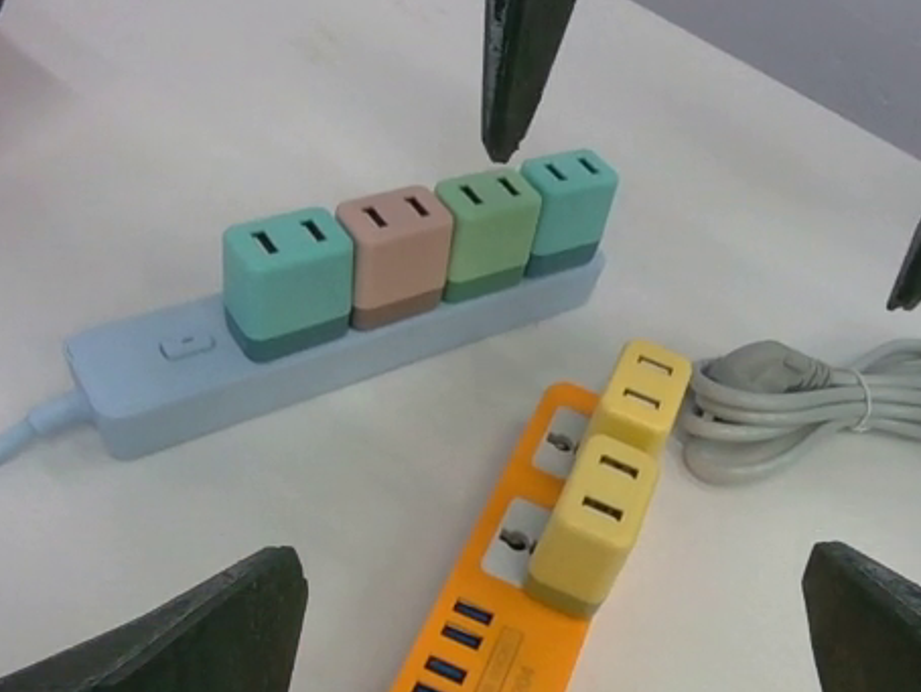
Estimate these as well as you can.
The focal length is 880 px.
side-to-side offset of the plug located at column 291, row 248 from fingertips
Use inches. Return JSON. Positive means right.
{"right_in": -3.5}
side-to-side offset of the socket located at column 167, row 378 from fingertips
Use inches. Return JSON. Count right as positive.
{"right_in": -5.4}
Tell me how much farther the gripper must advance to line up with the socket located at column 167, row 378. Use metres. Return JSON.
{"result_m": 0.136}
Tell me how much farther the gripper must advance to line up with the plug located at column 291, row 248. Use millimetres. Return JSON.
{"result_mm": 163}
